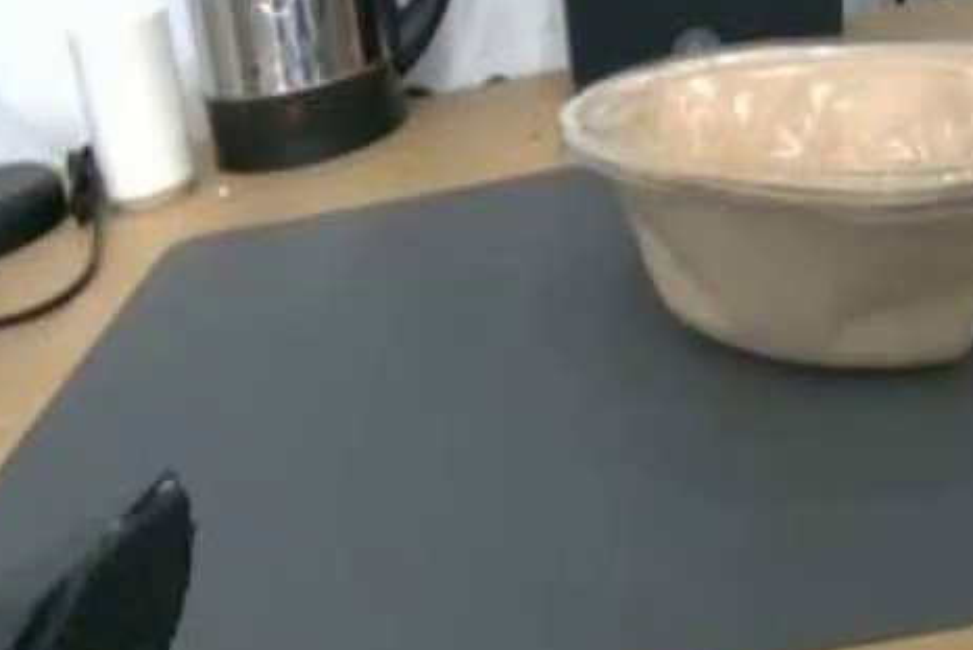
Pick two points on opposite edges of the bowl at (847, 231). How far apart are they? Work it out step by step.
True size ≈ 11.8 cm
Opposite edges: (847, 44), (847, 368)
Apparent size = 368 - 44 = 324 px
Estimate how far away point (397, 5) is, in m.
0.732
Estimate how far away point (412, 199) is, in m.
0.582
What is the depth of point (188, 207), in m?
0.648
